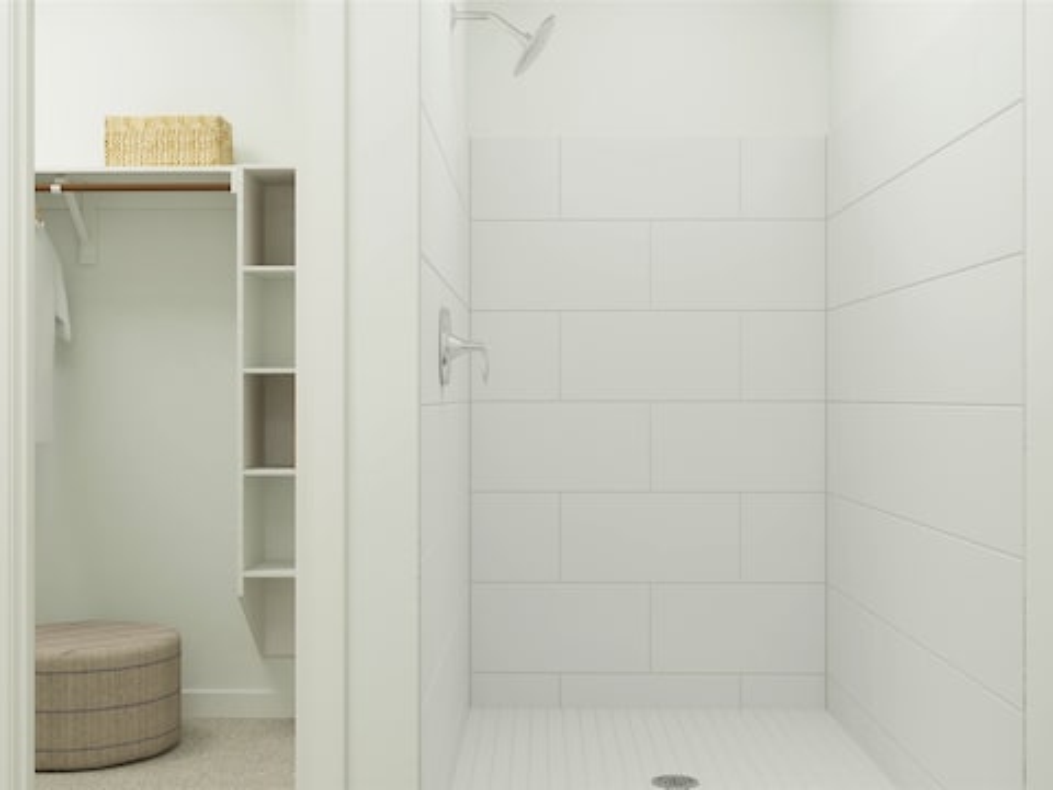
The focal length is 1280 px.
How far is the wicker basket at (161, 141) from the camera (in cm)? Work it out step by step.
Endpoints: (104, 141), (233, 141)
Physical span ≈ 38.1 cm
Span in pixels = 233 − 104 = 129 px
Depth = focal length × physical span / span in pixels = 1280 × 38.1 / 129 = 378.0 cm
